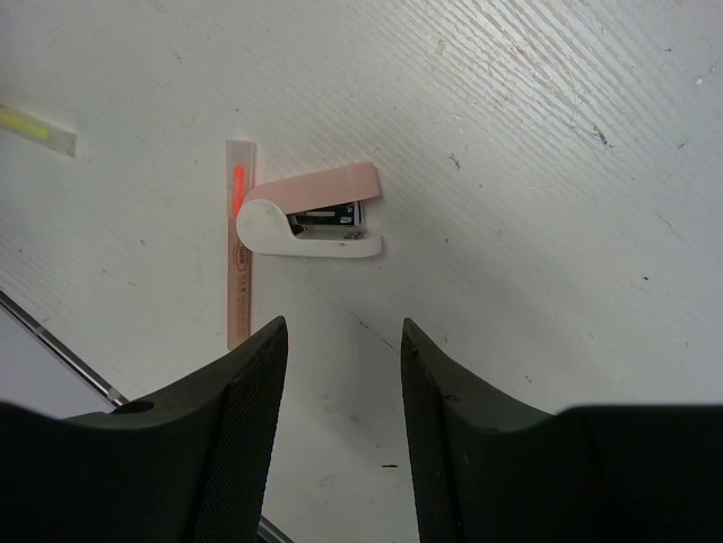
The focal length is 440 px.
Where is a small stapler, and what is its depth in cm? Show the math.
Location: (305, 215)
Opposite edges: (237, 215), (361, 210)
Apparent span = sqrt((361 - 237)**2 + (215 - 210)**2) = 124 px
True span ~ 5.7 cm
Distance from the camera = focal length * true span / apparent span = 440 * 5.7 / 124 = 20.2 cm
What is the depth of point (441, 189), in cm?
20.6
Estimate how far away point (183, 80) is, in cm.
21.8
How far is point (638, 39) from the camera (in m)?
0.17
